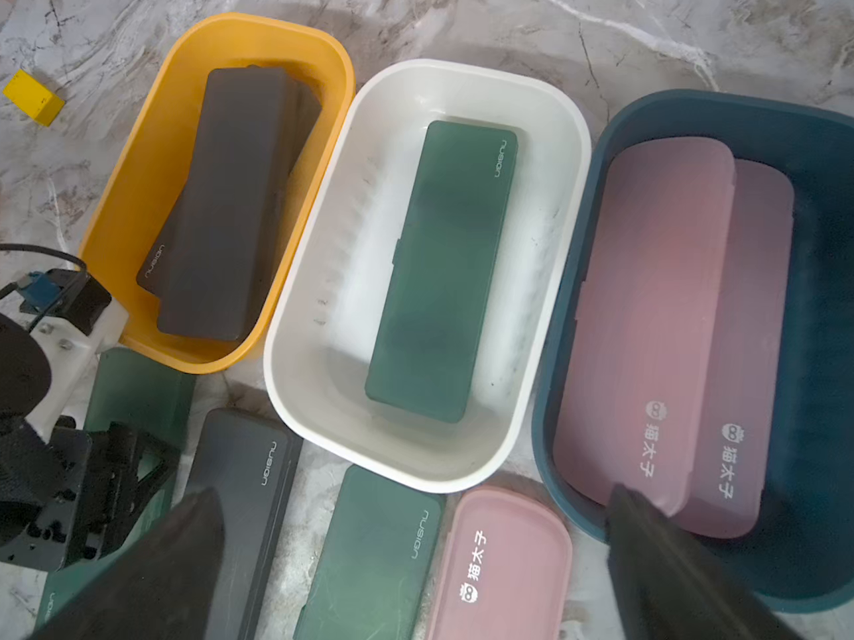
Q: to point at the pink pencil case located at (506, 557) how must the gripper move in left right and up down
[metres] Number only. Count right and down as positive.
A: [+0.05, +0.19]
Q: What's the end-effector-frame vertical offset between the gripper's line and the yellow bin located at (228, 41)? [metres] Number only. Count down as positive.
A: -0.08
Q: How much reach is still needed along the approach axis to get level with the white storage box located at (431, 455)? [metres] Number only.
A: 0.14
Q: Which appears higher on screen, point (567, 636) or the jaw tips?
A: the jaw tips
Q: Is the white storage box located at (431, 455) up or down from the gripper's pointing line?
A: down
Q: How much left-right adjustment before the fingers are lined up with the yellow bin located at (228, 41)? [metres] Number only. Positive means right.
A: -0.16
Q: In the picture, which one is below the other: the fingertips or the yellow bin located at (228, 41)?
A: the fingertips
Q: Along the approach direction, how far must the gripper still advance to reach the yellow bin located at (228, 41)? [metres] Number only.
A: 0.34
